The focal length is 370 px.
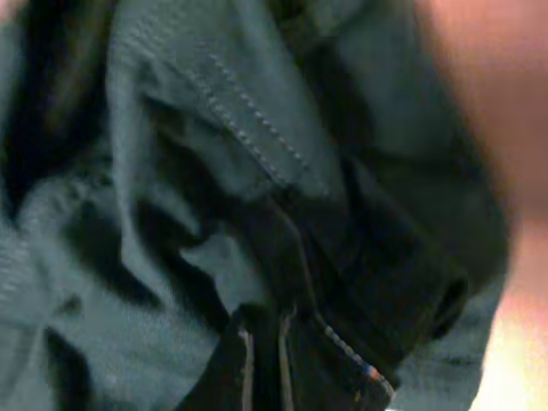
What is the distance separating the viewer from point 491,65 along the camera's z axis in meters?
0.13

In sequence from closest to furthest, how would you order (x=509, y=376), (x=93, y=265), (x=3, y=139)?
1. (x=509, y=376)
2. (x=93, y=265)
3. (x=3, y=139)

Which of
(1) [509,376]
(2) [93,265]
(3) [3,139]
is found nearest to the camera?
(1) [509,376]

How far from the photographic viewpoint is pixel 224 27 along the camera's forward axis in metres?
0.14

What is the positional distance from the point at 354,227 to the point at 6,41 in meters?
0.20

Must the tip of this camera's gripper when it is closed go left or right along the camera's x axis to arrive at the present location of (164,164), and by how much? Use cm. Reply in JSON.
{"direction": "left", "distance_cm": 4.1}

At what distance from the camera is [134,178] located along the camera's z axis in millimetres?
150

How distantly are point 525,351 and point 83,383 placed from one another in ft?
0.62

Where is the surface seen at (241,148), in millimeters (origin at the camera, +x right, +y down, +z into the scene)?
(-12, -22, 141)

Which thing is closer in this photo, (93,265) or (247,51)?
(247,51)

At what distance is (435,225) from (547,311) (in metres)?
0.05

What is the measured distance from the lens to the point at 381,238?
12.8 centimetres

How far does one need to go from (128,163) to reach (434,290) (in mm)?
124

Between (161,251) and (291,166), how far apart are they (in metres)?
0.06

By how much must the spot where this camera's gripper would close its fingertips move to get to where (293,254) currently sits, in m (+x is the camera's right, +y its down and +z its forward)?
(0.009, -0.019, 0.027)

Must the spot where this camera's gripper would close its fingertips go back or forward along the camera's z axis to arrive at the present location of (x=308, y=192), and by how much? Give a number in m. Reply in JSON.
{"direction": "forward", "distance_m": 0.037}

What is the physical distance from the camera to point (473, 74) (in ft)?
0.44

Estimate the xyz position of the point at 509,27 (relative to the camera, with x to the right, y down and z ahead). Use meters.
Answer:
(0.083, -0.062, 0.131)

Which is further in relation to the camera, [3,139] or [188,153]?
[3,139]

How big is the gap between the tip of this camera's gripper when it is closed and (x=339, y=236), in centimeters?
4.9

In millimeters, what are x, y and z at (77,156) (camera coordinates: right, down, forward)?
(-102, -25, 188)

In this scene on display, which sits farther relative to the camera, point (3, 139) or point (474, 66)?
point (3, 139)

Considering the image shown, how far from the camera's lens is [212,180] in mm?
145

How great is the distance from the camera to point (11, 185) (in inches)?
7.80

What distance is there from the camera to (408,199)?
13.1cm

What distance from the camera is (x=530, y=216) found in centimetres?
12.8

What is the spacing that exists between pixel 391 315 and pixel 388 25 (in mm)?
105
